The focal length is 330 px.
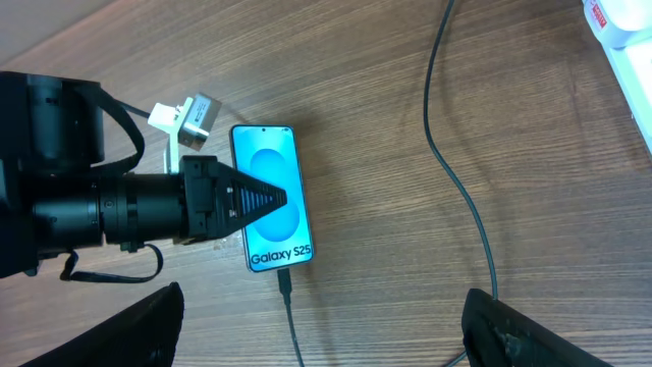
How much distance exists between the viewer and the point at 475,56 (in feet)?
1.004

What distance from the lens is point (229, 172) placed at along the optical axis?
0.879ft

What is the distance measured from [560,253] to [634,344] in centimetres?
7.8

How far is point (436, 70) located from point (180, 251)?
354mm

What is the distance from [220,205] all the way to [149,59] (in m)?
0.318

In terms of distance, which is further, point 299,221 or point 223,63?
point 223,63

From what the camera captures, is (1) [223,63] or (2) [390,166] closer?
(2) [390,166]

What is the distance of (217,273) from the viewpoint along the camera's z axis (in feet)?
1.258

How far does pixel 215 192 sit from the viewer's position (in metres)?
0.251

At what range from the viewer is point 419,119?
31.9 centimetres

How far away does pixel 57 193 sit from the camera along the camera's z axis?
21.5 centimetres

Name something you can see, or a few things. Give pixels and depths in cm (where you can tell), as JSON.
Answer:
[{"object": "thin black charger cable", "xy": [287, 287]}, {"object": "bright cyan screen", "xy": [267, 158], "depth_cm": 32.9}]

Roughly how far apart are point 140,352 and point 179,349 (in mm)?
381

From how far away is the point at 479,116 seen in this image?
0.300 meters

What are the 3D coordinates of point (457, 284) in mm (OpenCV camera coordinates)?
(121, 92, 295)

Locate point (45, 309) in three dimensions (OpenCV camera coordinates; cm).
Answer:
(-41.0, 18.7, 48.3)

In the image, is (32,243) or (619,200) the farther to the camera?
(619,200)

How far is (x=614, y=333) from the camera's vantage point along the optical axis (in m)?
0.254
